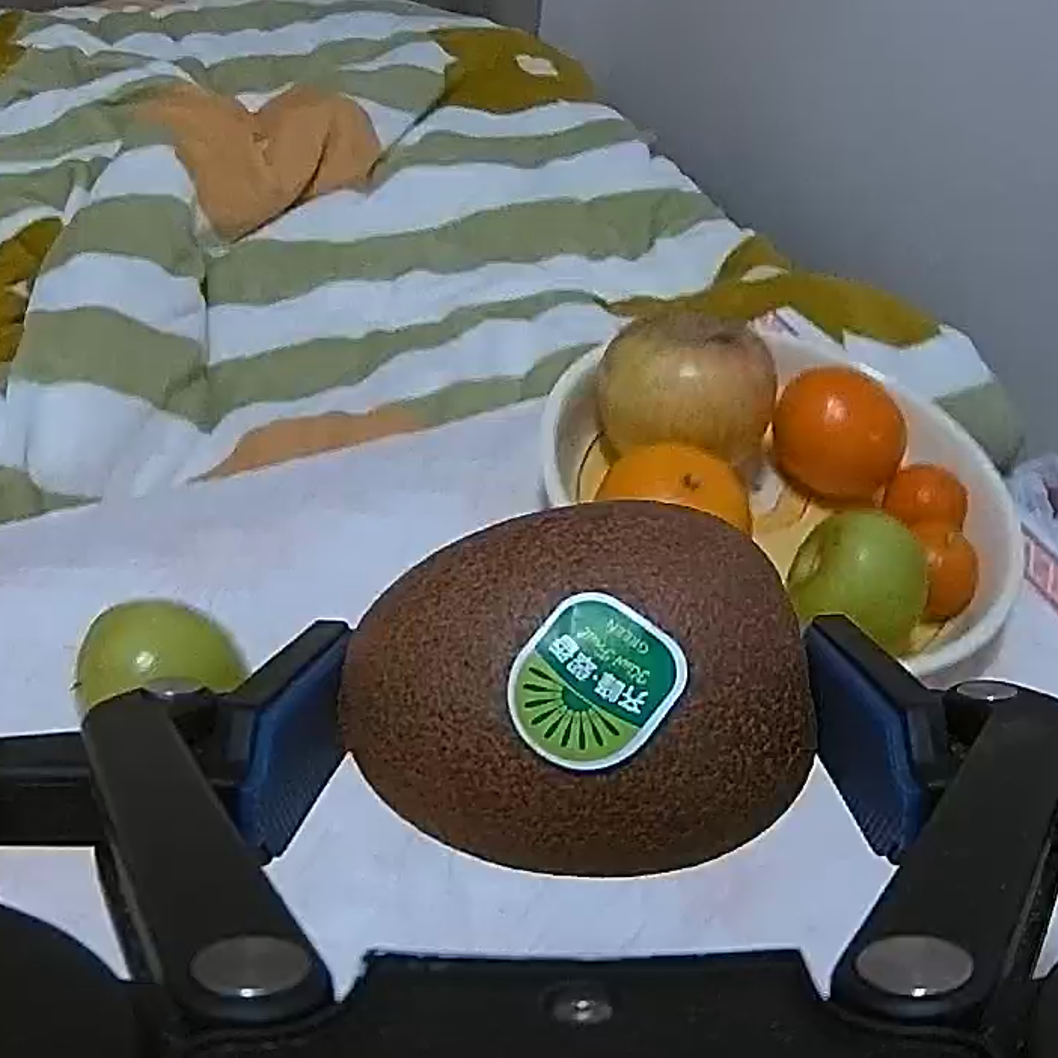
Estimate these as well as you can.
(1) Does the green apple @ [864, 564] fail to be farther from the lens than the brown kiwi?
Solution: no
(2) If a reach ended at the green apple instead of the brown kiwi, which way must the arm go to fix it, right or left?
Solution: left
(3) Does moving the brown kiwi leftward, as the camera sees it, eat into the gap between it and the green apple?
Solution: no
